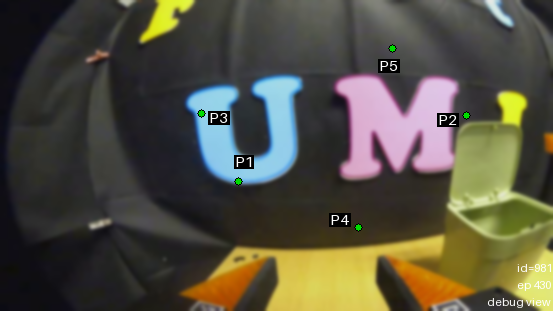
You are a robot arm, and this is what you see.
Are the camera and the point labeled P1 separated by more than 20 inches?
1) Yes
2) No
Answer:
1
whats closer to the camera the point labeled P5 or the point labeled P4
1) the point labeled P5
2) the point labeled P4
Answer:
1
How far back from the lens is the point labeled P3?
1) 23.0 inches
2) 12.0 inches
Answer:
1
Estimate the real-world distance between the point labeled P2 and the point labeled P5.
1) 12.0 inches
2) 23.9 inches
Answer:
1
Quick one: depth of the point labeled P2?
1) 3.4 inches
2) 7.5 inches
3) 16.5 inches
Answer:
3
